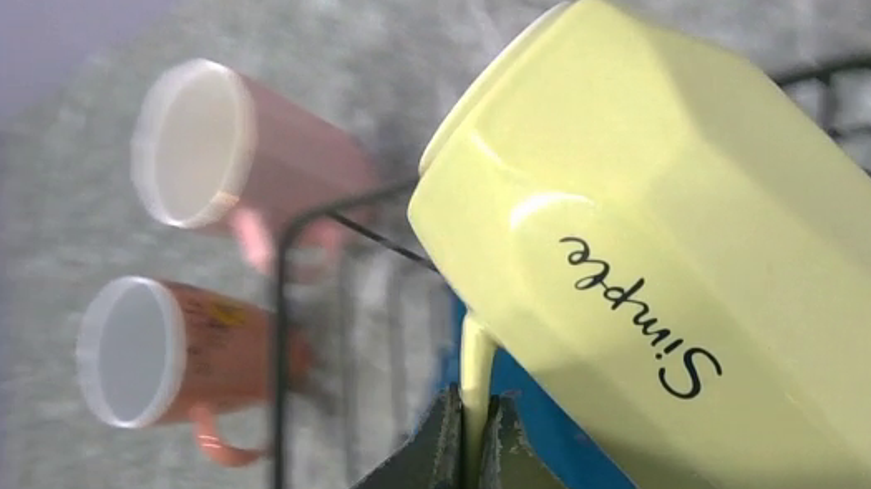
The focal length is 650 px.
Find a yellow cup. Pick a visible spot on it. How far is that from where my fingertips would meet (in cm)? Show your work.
Where the fingertips would meet: at (482, 409), depth ≈ 14.9 cm
Yellow cup: at (637, 216), depth ≈ 10.7 cm
Forward = object depth - fingertip depth = 10.7 - 14.9 = -4.2 cm
Right of the fingertips ≈ 2.7 cm
Down from the fingertips ≈ -3.7 cm
Total distance = sqrt(forward^2 + right^2 + down^2) = sqrt((-4.2)^2 + 2.7^2 + (-3.7)^2) = 6.2 cm
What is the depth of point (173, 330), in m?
0.331
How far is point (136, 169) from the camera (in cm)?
52.8
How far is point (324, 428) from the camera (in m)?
0.412
